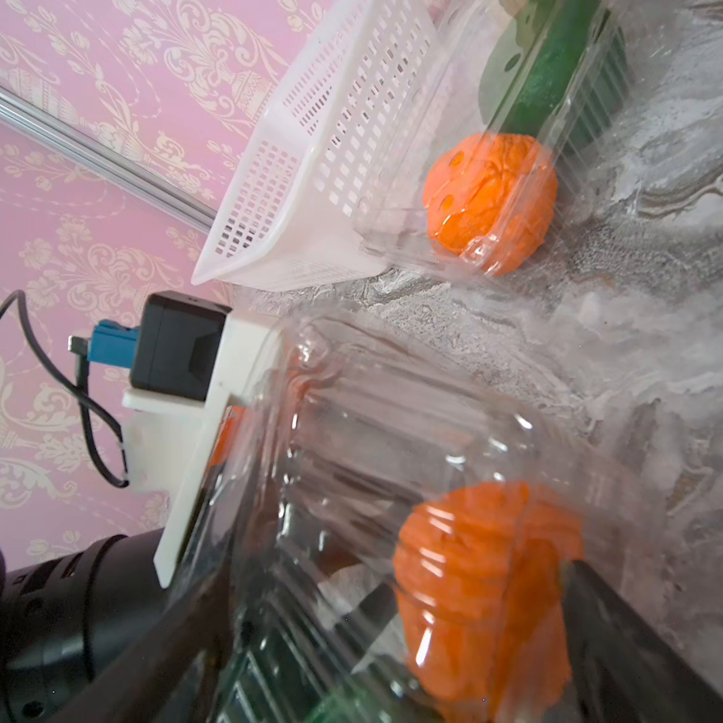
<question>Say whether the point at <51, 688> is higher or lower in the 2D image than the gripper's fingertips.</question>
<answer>Lower</answer>
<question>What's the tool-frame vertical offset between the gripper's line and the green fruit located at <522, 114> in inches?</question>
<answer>3.8 up</answer>
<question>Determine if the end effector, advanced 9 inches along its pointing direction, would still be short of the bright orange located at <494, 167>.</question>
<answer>No</answer>
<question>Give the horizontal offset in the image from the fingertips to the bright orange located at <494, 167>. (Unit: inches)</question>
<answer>1.8 to the right</answer>
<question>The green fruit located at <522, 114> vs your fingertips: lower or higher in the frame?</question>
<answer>Higher</answer>
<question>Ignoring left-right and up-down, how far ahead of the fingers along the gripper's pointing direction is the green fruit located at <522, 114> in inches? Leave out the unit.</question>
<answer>6.4</answer>
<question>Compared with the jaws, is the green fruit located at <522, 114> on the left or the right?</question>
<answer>right</answer>
